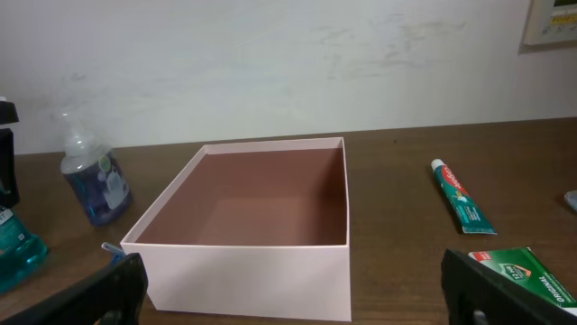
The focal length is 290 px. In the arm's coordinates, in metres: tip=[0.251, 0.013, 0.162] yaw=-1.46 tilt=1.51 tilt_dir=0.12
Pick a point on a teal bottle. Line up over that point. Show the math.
Teal bottle: pixel (22, 248)
Where the gripper would land: below the picture
Gap right in the picture ≈ -0.341 m
Gap up in the picture ≈ 0.193 m
Picture right, in the arm's axes = (cos(yaw), sin(yaw)) = (cos(-1.46), sin(-1.46)) = (0.111, -0.994)
Picture up, in the arm's axes = (-sin(yaw), cos(yaw)) = (0.994, 0.111)
Move = gap right × picture right + gap up × picture up = -0.341 × (0.111, -0.994) + 0.193 × (0.994, 0.111) = (0.154, 0.360) m
Target = tip + move = (0.251, 0.013) + (0.154, 0.360) = (0.405, 0.373) m
Length of the move = √(0.154² + 0.360²) = 0.392 m
Lined up to begin with (within 0.02 m)? 0.392 ≥ 0.02, so no
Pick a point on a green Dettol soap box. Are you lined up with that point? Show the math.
Green Dettol soap box: pixel (516, 263)
Where the gripper would land: below the picture
Gap right in the picture ≈ 0.185 m
Gap up in the picture ≈ 0.116 m
Picture right, in the arm's axes = (cos(yaw), sin(yaw)) = (cos(-1.46), sin(-1.46)) = (0.111, -0.994)
Picture up, in the arm's axes = (-sin(yaw), cos(yaw)) = (0.994, 0.111)
Move = gap right × picture right + gap up × picture up = 0.185 × (0.111, -0.994) + 0.116 × (0.994, 0.111) = (0.136, -0.171) m
Target = tip + move = (0.251, 0.013) + (0.136, -0.171) = (0.387, -0.158) m
Length of the move = √(0.136² + (-0.171)²) = 0.218 m
Lined up (within 0.02 m)? 0.218 ≥ 0.02, so no
